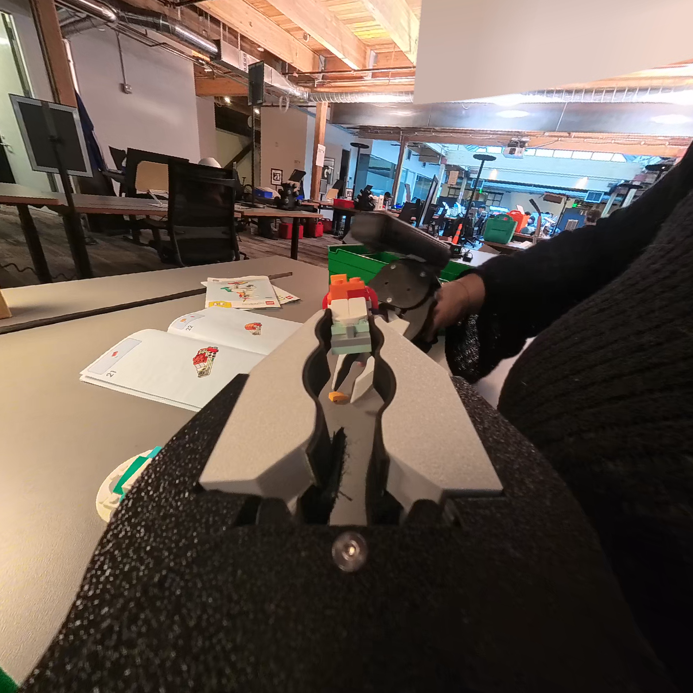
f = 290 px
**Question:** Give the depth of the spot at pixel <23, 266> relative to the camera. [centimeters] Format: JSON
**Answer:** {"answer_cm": 261}

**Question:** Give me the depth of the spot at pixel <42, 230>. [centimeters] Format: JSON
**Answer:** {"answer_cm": 386}

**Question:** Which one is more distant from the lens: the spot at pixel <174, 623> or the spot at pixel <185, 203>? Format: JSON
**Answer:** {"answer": "spot at pixel <185, 203>"}

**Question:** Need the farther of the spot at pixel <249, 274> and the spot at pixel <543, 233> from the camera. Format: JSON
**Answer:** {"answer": "spot at pixel <543, 233>"}

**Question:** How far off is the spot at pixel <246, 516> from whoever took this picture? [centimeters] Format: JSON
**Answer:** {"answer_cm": 6}

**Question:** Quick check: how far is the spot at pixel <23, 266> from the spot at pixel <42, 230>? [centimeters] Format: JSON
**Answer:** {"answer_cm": 185}

